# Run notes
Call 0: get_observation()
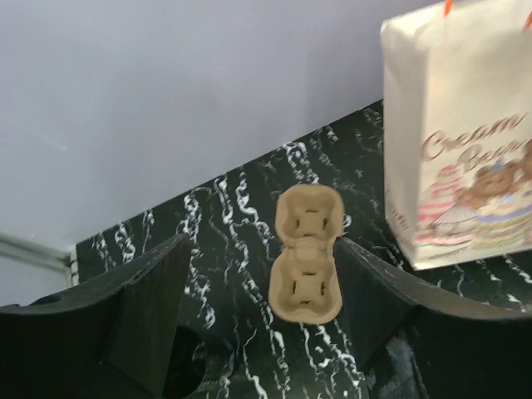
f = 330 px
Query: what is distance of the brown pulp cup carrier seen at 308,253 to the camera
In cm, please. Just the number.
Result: 49.2
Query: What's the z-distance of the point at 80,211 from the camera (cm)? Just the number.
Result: 61.0
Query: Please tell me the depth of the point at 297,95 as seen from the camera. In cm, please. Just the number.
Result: 56.6
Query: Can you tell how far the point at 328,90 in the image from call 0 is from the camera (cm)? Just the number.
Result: 58.7
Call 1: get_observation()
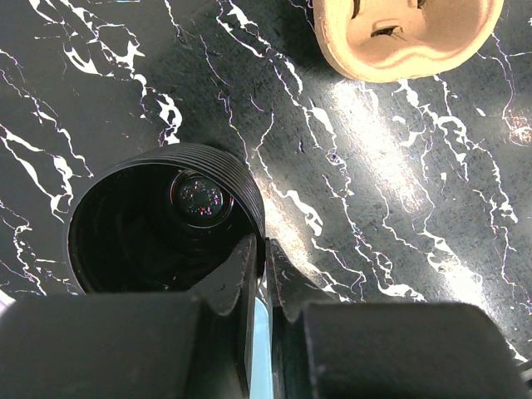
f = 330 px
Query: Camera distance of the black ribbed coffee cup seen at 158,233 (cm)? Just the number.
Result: 21.1
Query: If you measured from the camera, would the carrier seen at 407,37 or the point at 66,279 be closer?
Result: carrier seen at 407,37
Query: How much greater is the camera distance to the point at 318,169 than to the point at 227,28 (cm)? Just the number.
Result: 3.9
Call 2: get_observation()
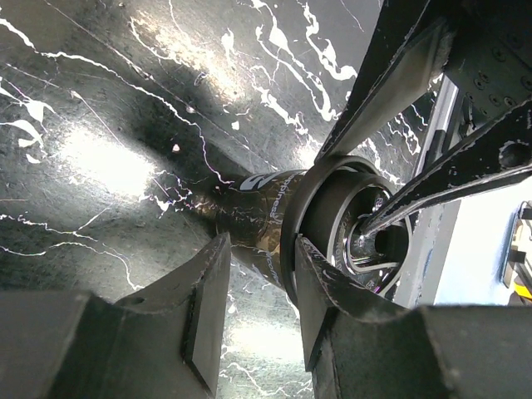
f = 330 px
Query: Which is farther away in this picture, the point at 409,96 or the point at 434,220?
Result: point at 434,220
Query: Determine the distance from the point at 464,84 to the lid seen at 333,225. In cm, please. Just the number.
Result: 9.3
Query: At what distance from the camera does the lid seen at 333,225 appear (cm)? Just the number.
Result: 14.1
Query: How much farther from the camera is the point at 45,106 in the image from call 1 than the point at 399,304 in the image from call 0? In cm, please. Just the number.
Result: 18.0
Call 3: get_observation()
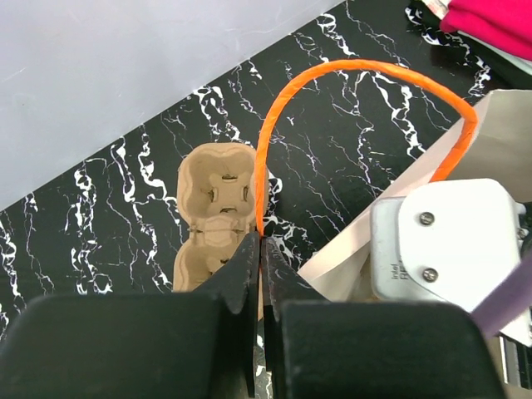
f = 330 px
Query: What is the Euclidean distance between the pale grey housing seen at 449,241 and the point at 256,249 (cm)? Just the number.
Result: 6.8
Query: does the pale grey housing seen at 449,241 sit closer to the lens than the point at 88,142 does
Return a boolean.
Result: True
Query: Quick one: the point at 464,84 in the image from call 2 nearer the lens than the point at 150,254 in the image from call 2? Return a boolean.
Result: True
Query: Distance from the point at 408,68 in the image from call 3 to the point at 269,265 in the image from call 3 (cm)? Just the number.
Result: 44.4
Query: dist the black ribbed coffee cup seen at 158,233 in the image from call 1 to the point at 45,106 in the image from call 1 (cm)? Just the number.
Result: 15.5
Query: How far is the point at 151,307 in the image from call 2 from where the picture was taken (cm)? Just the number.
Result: 6.7
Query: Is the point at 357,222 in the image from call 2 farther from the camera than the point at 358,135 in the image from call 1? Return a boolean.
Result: False
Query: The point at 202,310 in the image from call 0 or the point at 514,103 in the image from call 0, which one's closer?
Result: point at 514,103 in the image from call 0
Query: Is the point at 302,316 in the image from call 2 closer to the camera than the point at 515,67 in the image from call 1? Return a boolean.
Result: True
